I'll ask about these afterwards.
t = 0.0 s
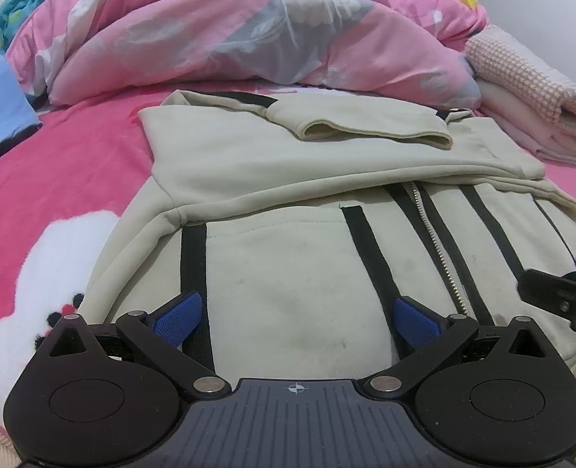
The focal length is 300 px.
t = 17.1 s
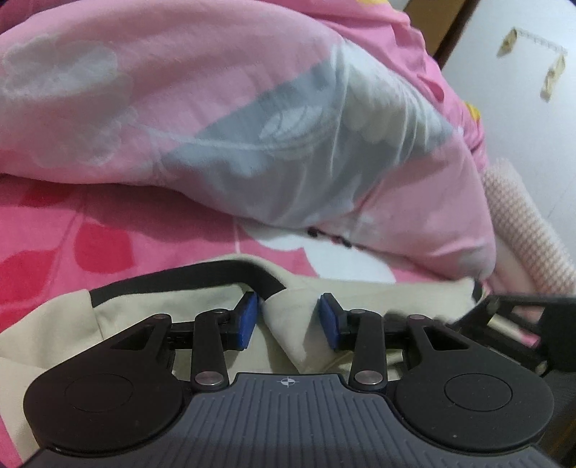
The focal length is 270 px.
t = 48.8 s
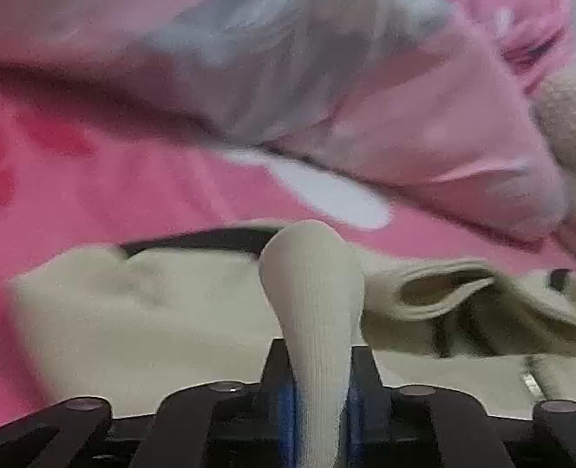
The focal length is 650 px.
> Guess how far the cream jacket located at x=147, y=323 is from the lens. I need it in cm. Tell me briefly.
Maybe 20.3 cm.
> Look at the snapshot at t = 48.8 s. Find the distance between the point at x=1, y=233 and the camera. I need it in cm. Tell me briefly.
Approximately 24.9 cm.
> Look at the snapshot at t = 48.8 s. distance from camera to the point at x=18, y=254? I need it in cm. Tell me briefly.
24.5 cm from the camera.
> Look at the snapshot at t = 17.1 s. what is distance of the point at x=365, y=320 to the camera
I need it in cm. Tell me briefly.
Roughly 9.4 cm from the viewpoint.
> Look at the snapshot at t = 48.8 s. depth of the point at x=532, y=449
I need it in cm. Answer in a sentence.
Its depth is about 9.1 cm.
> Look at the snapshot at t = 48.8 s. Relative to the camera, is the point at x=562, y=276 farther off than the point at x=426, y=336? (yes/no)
Yes
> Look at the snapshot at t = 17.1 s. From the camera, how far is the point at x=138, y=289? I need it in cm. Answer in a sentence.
That's 12.2 cm.
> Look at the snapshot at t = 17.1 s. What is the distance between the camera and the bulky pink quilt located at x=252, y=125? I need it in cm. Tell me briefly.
About 15.7 cm from the camera.
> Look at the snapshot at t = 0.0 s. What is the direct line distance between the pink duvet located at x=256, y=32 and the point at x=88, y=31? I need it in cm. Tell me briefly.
Around 27.4 cm, point to point.
